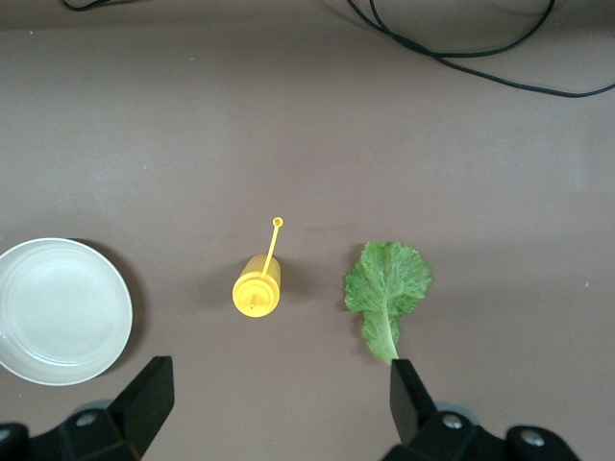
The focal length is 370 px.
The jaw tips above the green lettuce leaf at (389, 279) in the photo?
No.
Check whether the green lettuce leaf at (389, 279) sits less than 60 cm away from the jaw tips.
yes
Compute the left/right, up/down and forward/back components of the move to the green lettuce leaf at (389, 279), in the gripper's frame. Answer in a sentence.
Using the gripper's own axes, the move from the fingertips to the green lettuce leaf at (389, 279) is 4.8 in to the right, 1.7 in down and 13.4 in forward.
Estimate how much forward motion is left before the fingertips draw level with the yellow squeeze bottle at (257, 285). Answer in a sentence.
The fingertips would draw even with the yellow squeeze bottle at (257, 285) after a forward move of 8.0 in.
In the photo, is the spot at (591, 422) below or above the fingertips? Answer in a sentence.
The spot at (591, 422) appears below the fingertips in the photo.
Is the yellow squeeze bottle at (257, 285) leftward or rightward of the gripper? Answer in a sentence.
With respect to the fingers, the yellow squeeze bottle at (257, 285) is located on the left.
